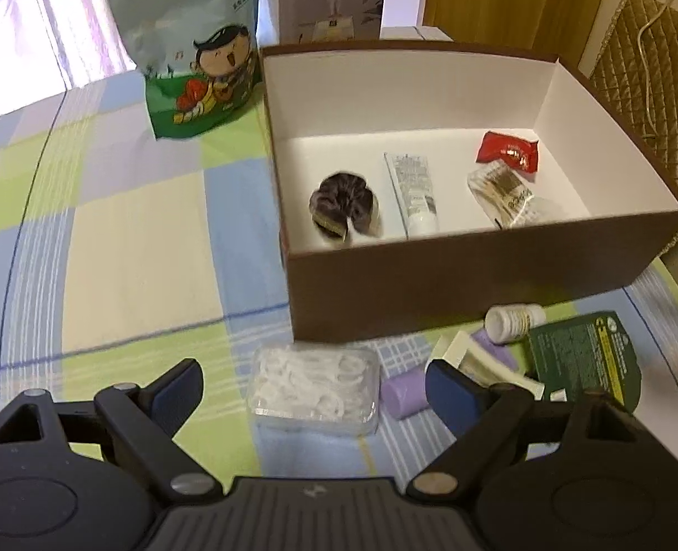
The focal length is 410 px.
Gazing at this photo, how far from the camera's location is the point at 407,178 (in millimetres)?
382

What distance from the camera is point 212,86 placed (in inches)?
15.41

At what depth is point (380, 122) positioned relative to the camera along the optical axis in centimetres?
42.8

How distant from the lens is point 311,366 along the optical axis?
0.269 metres

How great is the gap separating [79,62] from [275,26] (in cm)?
114.6

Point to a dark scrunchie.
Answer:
(341, 200)

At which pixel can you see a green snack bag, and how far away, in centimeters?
[194,15], 32.8 centimeters

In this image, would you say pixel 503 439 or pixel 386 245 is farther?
pixel 386 245

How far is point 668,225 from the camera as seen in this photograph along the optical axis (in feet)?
0.841

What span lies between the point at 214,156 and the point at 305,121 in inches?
4.04

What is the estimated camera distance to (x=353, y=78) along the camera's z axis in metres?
0.375

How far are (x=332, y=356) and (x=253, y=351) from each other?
0.062 meters

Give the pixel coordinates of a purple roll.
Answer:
[401, 392]

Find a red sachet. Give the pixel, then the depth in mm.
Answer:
(508, 151), 404 mm

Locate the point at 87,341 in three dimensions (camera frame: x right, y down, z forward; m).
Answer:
(-0.202, 0.055, 0.287)

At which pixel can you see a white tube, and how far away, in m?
[415, 188], 0.368 m

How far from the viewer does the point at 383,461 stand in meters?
0.256

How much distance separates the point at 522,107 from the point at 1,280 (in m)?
0.606

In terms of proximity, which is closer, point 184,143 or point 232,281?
point 232,281

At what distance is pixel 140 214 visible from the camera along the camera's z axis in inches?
14.23

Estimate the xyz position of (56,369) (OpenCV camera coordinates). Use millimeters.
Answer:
(-225, 78, 270)

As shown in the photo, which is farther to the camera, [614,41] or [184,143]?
[614,41]

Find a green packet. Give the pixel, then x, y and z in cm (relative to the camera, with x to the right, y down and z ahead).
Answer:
(582, 356), at (18.6, 6.2, 27.1)
